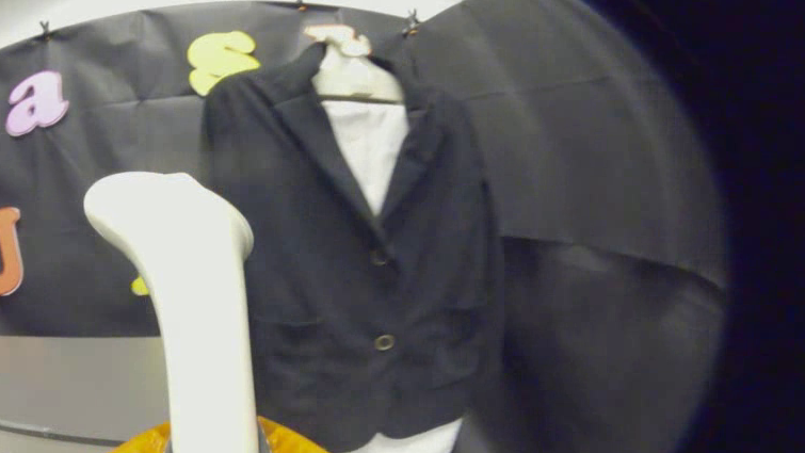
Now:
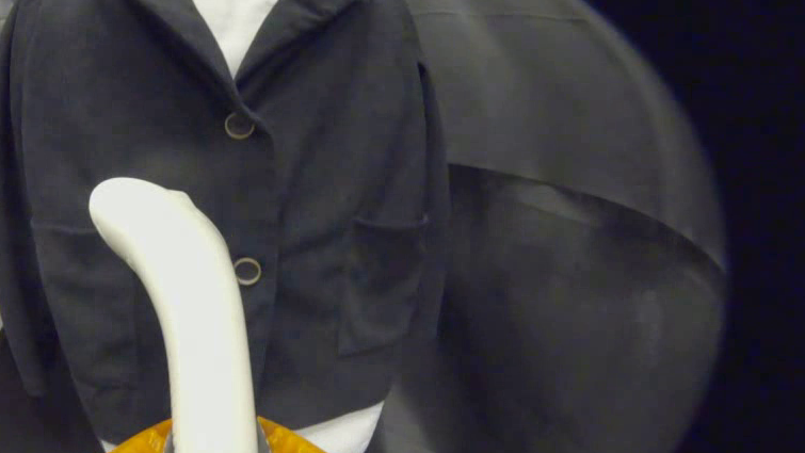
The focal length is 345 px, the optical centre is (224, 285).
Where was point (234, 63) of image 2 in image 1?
[376, 212]
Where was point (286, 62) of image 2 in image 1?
[404, 207]
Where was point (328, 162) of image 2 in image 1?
[429, 271]
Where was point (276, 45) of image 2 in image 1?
[400, 198]
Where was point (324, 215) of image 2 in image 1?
[427, 304]
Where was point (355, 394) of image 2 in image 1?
[445, 414]
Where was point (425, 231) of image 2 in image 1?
[487, 304]
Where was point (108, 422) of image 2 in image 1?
hidden
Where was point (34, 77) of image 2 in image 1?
[253, 218]
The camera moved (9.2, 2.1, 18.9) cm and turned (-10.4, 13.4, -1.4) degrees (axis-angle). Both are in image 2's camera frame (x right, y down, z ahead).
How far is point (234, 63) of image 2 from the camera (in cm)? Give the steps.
In image 1: (376, 212)
Lens distortion: too large to triangulate
Depth by eye ~ 21.0 cm
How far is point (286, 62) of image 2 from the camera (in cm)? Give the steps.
In image 1: (404, 207)
Lens distortion: too large to triangulate
Depth by eye ~ 21.2 cm
